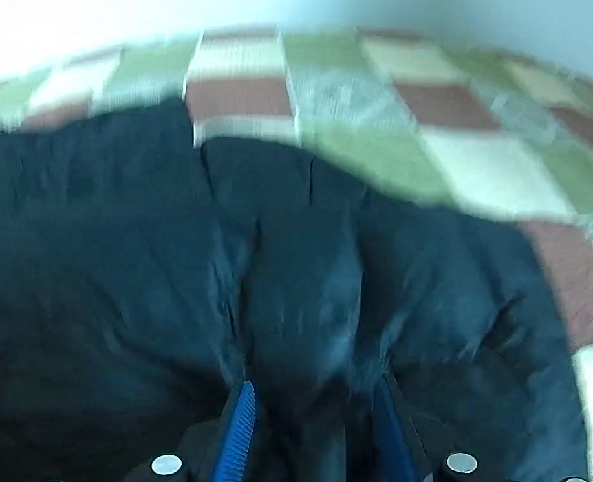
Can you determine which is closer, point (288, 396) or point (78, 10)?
point (288, 396)

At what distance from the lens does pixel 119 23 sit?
0.468 meters

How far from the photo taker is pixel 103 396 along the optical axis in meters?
0.133

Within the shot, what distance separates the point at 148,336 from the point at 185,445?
0.081 meters

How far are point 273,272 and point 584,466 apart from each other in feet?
0.519

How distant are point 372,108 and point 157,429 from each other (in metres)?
0.301

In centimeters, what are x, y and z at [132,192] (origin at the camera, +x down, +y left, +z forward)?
(-3.0, 9.7, 22.0)

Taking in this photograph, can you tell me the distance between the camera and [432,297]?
15.8 centimetres

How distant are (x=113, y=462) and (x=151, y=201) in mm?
139

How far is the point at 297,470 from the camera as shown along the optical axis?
0.114 metres

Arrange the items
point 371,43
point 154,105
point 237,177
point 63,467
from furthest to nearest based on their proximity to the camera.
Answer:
point 371,43, point 154,105, point 237,177, point 63,467

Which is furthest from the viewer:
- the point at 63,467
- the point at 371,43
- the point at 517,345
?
the point at 371,43

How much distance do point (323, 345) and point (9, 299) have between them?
0.156 metres

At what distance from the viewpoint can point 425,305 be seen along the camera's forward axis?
0.513 ft

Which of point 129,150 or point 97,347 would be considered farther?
point 129,150

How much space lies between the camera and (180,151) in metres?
0.248

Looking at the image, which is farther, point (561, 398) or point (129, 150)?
point (129, 150)

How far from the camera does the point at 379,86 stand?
36.8 centimetres

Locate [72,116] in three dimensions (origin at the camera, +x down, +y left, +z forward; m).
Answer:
(-0.126, 0.215, 0.329)

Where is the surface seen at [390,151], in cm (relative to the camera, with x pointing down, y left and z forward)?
(-6.8, -6.9, 28.4)

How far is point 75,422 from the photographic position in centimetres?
12.5

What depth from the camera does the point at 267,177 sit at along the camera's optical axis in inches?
8.76

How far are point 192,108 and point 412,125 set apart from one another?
0.187m
